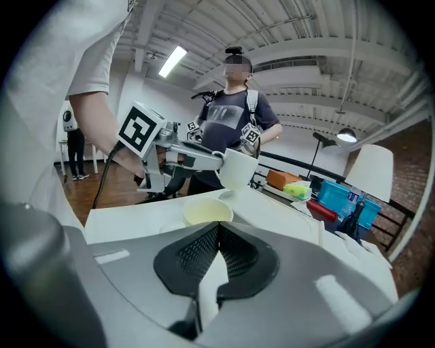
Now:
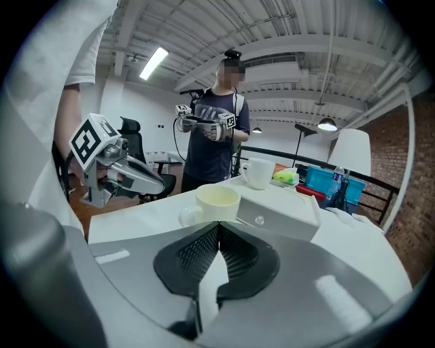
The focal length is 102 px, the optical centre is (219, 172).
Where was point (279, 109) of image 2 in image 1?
[298, 114]
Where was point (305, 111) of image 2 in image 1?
[325, 119]
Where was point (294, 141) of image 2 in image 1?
[311, 150]
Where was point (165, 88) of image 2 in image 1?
[184, 86]
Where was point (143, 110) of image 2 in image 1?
[161, 107]
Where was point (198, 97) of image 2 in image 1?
[211, 99]
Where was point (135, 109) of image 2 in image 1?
[154, 105]
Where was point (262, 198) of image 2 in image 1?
[260, 218]
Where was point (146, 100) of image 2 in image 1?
[165, 98]
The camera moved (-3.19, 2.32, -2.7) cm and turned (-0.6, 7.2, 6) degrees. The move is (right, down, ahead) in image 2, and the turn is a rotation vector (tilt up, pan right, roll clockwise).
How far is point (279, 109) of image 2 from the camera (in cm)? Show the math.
Match in image 1: (298, 114)
Lens distortion: too large to triangulate
Depth: about 374.7 cm
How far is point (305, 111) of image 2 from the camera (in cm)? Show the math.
Match in image 1: (325, 119)
Lens distortion: too large to triangulate
Depth: about 316.3 cm
